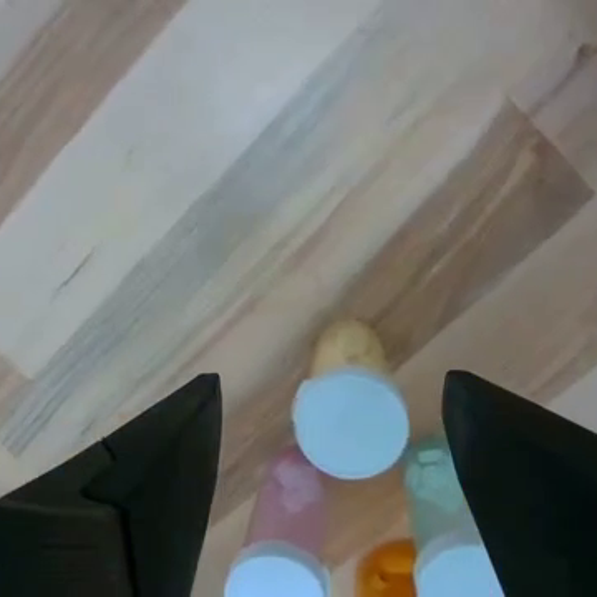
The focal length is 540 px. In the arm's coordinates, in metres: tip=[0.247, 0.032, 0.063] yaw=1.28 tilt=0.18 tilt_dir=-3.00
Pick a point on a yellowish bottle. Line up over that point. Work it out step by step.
Yellowish bottle: at (350, 412)
Spot straight below the gripper: (331, 375)
Error right in the image ~ 0.004 m
Error up in the image ~ -0.008 m
Image right, in the arm's axes = (cos(yaw), sin(yaw)) = (cos(1.28), sin(1.28)) = (0.287, 0.958)
Image up, in the arm's axes = (-sin(yaw), cos(yaw)) = (-0.958, 0.287)
Move = error right * image right + error up * image up = 0.004 * (0.287, 0.958) + (-0.008) * (-0.958, 0.287) = (0.009, 0.002) m
Target = tip + move = (0.247, 0.032) + (0.009, 0.002) = (0.256, 0.034) m
Distance to move = sqrt(0.009**2 + 0.002**2) = 0.009 m
Lined up before moving (within 0.02 m)? 0.009 < 0.02, so yes
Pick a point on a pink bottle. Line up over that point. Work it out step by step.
Pink bottle: at (281, 534)
Spot straight below the gripper: (331, 375)
Error right in the image ~ -0.013 m
Error up in the image ~ -0.049 m
Image right, in the arm's axes = (cos(yaw), sin(yaw)) = (cos(1.28), sin(1.28)) = (0.287, 0.958)
Image up, in the arm's axes = (-sin(yaw), cos(yaw)) = (-0.958, 0.287)
Move = error right * image right + error up * image up = -0.013 * (0.287, 0.958) + (-0.049) * (-0.958, 0.287) = (0.043, -0.027) m
Target = tip + move = (0.247, 0.032) + (0.043, -0.027) = (0.290, 0.005) m
Distance to move = sqrt(0.043**2 + (-0.027)**2) = 0.051 m
Lined up before moving (within 0.02 m)? 0.051 >= 0.02, so no
